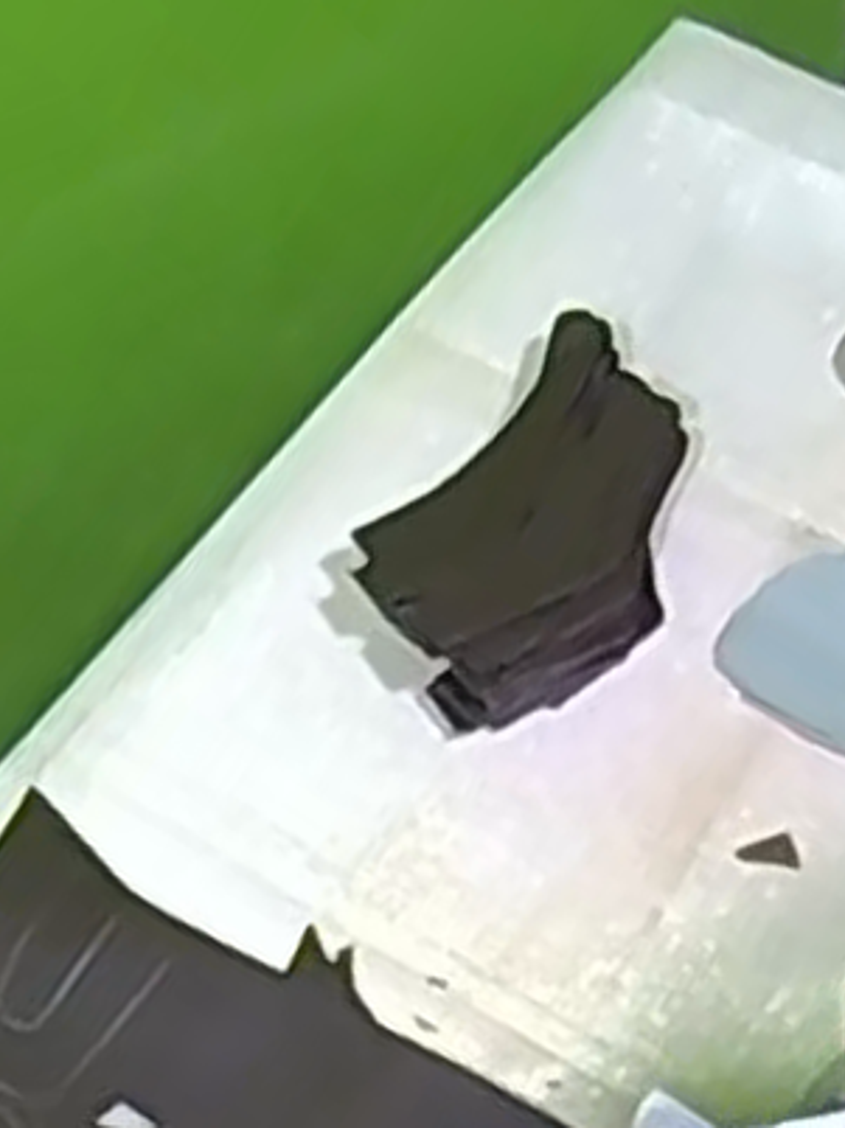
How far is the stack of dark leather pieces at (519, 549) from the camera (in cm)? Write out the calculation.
Edge pixels: (680, 420), (425, 691)
Actual span ~ 16.3 cm
Span in pixels = sqrt((680 - 425)**2 + (691 - 420)**2) = 372 px
Focal length ~ 2020 px
Depth = focal length * actual span / span in pixels = 2020 * 16.3 / 372 = 88.5 cm
